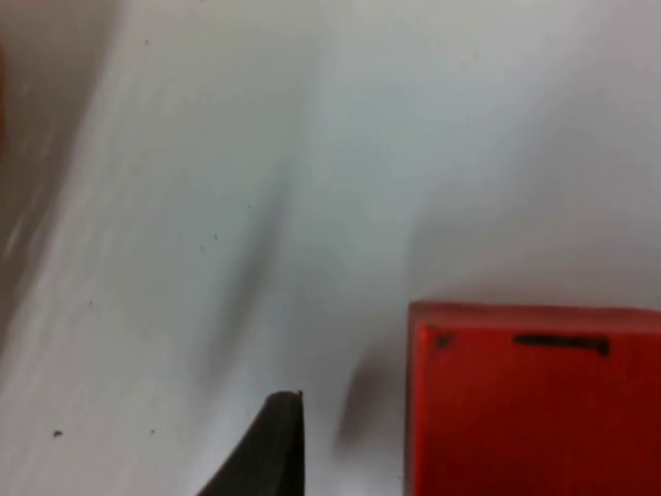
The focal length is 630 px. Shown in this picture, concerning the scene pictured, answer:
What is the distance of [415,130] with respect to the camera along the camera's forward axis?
141mm

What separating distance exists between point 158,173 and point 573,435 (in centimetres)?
10.4

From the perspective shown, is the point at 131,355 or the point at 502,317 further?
the point at 131,355

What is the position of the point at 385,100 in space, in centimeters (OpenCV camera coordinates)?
(1.3, -3.7, 14.1)

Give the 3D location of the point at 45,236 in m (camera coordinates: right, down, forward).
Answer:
(-0.066, -0.007, 0.149)

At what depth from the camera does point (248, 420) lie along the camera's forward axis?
14.3 centimetres

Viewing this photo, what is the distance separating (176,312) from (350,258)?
0.042 m

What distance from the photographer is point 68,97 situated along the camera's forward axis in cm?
14.9

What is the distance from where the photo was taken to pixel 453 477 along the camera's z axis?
0.090 m

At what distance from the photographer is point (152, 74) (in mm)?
147

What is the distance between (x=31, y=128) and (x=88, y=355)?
2.17 inches

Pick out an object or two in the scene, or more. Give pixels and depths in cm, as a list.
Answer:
- red cube (532, 397): 8.9 cm

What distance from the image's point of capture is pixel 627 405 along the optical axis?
8.8 centimetres

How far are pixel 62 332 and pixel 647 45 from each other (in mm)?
145

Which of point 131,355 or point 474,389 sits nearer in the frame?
point 474,389

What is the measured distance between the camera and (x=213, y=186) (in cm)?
14.5

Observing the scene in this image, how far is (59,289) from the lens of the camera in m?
0.148
